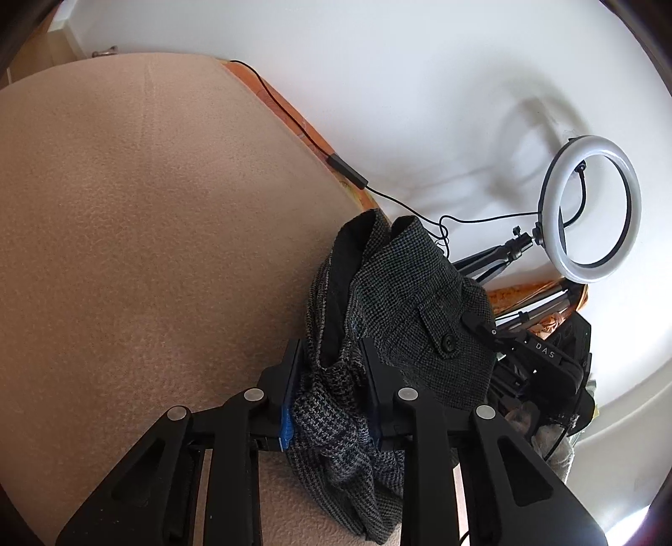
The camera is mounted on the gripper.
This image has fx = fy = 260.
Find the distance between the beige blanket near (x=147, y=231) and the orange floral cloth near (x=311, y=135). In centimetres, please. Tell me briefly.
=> It comes to 31.3 centimetres.
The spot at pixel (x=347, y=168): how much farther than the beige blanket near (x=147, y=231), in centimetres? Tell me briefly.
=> Around 24.4 centimetres deeper.
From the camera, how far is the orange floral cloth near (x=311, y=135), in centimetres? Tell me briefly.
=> Roughly 34.5 centimetres from the viewpoint.
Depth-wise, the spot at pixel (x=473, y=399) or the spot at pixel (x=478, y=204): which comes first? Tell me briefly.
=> That's the spot at pixel (x=473, y=399).
